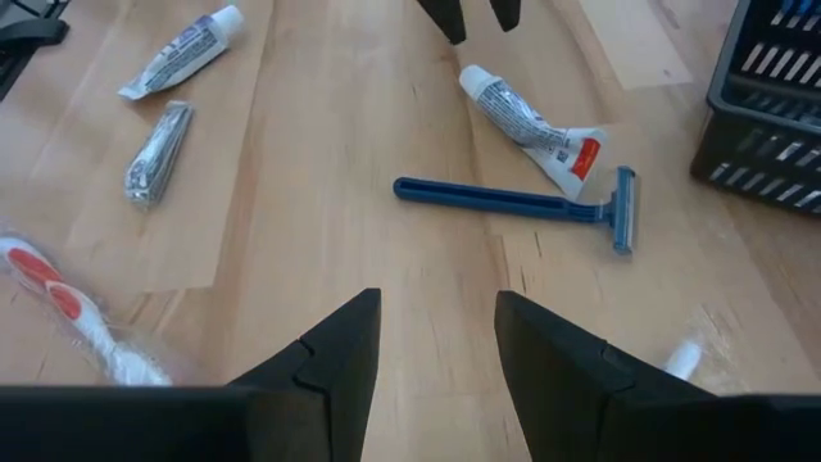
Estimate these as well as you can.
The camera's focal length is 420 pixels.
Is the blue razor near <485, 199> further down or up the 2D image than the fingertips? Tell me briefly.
The blue razor near <485, 199> is further up in the 2D image.

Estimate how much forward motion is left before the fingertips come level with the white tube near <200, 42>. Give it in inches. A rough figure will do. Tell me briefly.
Roughly 9 inches ahead of the tips.

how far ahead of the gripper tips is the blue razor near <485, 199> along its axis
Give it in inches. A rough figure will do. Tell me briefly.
About 4 inches, forward only.

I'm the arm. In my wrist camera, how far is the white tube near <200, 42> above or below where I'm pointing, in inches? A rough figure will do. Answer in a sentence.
Go 3 inches up.

